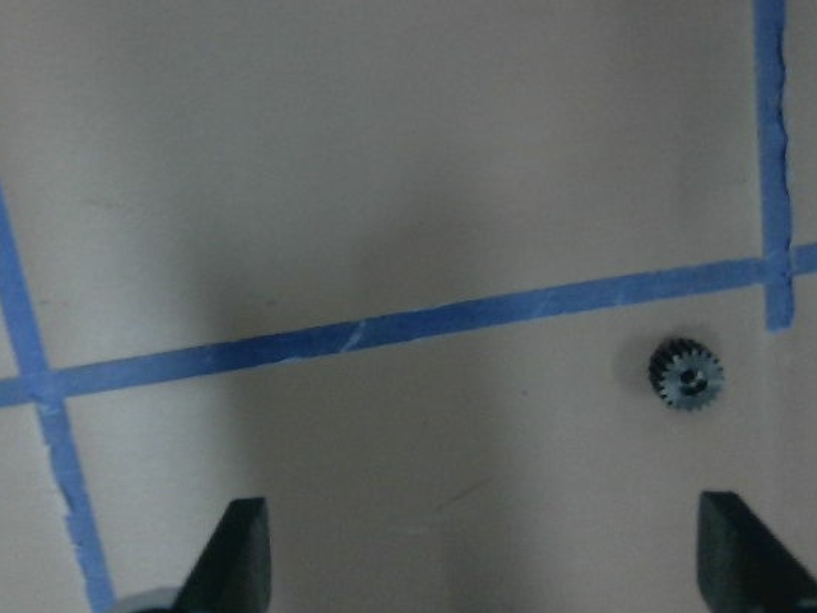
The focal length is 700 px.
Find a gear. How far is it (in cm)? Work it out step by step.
Position in the image: (685, 378)
Opposite edges: (658, 347), (712, 401)
Apparent size = sqrt((712 - 658)**2 + (401 - 347)**2) = 76 px
True size ~ 2.4 cm
Depth = focal length * true size / apparent size = 700 * 2.4 / 76 = 22.1 cm
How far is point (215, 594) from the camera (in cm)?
11.1
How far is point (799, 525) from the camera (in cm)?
24.8
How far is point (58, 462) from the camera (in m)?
0.24
